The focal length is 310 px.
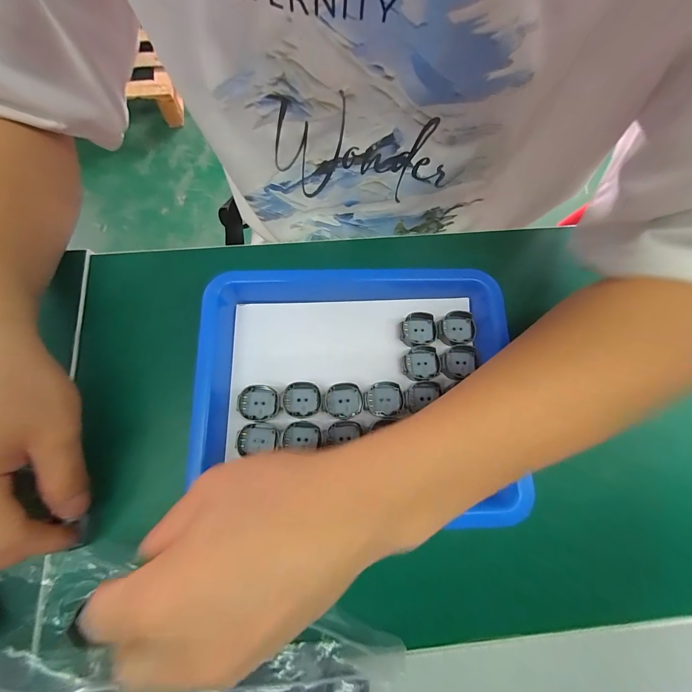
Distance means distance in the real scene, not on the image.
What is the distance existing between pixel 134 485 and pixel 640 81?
385 millimetres

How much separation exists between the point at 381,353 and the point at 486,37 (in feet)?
0.601

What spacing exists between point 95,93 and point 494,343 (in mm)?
354

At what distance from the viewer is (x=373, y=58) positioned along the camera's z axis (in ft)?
0.571

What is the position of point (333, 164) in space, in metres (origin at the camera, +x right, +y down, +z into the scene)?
(-0.010, -0.140, 0.236)

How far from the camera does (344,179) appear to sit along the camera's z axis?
0.805 ft

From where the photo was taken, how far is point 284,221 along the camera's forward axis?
270 mm

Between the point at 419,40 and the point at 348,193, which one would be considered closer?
the point at 419,40

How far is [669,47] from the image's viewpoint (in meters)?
0.131

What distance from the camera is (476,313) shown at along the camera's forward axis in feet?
0.777

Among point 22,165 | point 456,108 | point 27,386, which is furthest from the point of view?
point 22,165

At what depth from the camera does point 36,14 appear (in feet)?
0.603

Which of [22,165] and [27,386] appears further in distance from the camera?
[22,165]

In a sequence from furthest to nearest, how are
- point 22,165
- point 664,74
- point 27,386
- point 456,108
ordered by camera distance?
point 22,165, point 456,108, point 27,386, point 664,74

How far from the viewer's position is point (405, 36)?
0.161 metres

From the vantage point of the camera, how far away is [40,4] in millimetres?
180

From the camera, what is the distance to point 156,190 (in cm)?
113.9

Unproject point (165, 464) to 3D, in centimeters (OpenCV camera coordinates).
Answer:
(-14.5, 9.5, 24.7)

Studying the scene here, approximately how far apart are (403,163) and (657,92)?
5.32 inches

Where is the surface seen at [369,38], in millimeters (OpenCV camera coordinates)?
(13, -166, 166)

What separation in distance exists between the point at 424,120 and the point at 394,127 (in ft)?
0.066

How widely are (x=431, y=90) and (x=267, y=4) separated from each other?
97 mm
